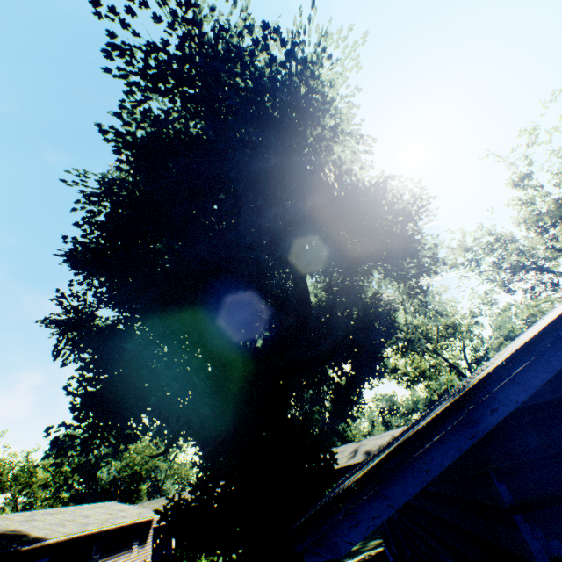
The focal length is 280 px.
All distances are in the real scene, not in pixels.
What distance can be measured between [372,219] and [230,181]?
25.4ft

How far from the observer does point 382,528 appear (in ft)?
45.0

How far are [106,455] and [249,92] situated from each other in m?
18.8

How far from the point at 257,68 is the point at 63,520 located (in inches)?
1283

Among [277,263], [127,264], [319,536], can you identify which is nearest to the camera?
[319,536]

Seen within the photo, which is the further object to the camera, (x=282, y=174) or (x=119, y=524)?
(x=119, y=524)

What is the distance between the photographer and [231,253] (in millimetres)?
17016

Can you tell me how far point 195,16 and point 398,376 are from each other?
5758cm

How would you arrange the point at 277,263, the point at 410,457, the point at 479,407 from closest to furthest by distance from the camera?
the point at 410,457 → the point at 479,407 → the point at 277,263

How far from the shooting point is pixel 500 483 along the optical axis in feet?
5.95

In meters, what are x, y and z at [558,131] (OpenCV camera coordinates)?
(20.75, -11.21, 21.05)

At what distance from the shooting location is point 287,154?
1211 centimetres

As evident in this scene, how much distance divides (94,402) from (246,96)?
59.6 ft

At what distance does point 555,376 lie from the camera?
2078mm

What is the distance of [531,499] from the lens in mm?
1745

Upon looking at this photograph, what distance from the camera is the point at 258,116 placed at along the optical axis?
9.43 metres

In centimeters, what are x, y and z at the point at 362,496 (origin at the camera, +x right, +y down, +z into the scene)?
(41, 110, 144)

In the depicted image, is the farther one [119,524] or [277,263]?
[119,524]

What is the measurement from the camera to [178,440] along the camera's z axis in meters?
17.7

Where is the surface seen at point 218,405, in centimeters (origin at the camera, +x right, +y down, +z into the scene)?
(-324, 640, 1448)

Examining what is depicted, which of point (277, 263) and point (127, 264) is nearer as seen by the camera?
point (277, 263)

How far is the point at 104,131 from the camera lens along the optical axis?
12156 mm

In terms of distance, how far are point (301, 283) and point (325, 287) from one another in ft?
20.1
